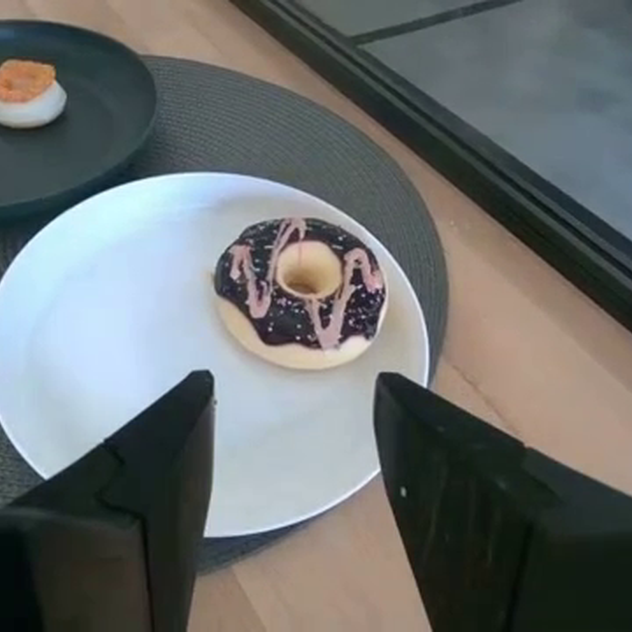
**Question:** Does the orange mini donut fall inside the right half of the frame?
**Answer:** No

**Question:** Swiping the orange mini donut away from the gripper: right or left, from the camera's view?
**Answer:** Left

